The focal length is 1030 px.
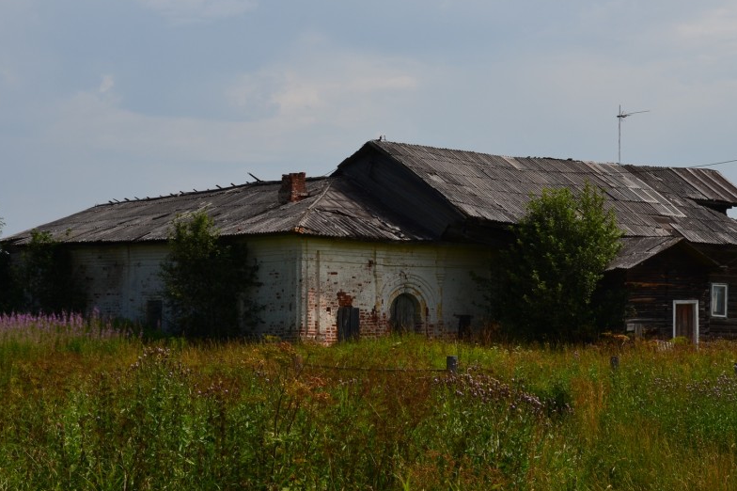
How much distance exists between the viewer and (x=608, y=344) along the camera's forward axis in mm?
22163

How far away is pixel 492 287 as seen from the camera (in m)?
25.9

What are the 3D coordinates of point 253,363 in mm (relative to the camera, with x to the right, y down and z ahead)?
(-1093, 1119, 9819)

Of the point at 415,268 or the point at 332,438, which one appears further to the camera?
the point at 415,268

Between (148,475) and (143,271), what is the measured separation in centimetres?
2054

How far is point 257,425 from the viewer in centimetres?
793

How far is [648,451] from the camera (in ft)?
32.3

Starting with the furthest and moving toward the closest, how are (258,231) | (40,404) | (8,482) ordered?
(258,231), (40,404), (8,482)

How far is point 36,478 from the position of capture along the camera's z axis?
25.0 feet

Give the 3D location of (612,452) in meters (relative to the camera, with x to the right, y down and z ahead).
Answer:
(2.39, 2.03, 10.08)

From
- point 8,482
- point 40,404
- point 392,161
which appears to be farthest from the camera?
point 392,161

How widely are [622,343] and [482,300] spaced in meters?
5.12

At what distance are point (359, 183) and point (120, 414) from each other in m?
20.8

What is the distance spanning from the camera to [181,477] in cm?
753

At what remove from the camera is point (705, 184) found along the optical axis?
35.0 meters

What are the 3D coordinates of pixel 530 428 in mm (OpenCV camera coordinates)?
(1381, 1555, 8771)

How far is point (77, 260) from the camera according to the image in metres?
30.2

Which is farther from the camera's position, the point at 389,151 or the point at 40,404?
the point at 389,151

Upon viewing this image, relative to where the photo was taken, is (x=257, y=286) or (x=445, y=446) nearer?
(x=445, y=446)

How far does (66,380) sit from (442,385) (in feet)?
11.8

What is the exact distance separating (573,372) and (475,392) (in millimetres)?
5257

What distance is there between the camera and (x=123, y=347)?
764 inches

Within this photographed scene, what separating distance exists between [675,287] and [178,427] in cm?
2004
